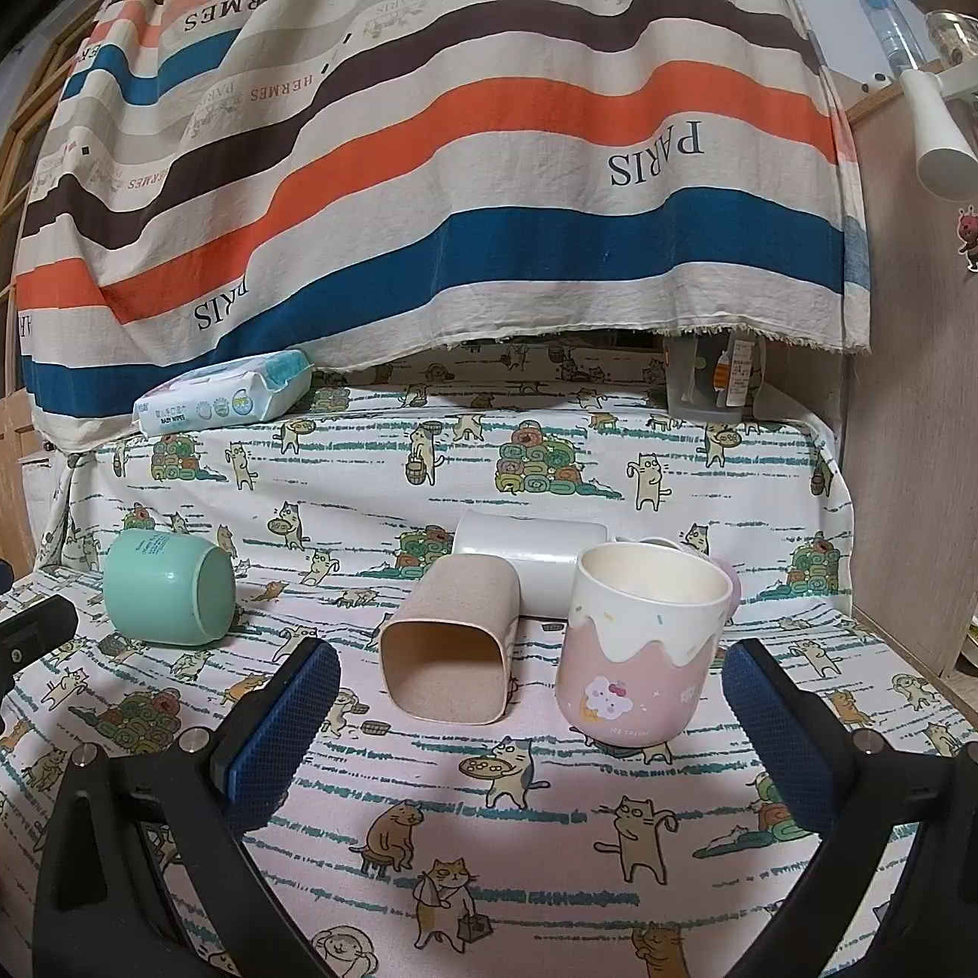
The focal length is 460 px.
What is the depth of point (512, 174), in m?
0.307
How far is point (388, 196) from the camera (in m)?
0.351
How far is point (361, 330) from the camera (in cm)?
42.1
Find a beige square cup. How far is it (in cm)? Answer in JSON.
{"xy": [454, 648], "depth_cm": 29.0}
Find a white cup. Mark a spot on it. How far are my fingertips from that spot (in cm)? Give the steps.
Where the fingertips would meet: pixel (535, 635), depth ~ 12.9 cm
White cup: pixel (533, 554), depth ~ 33.0 cm
Ahead = object depth - fingertip depth = 33.0 - 12.9 = 20.1 cm
Right of the fingertips ~ 0.0 cm
Down from the fingertips ~ -0.4 cm
Total distance = sqrt(ahead**2 + right**2 + down**2) = sqrt(20.1**2 + 0.0**2 + (-0.4)**2) = 20.1 cm
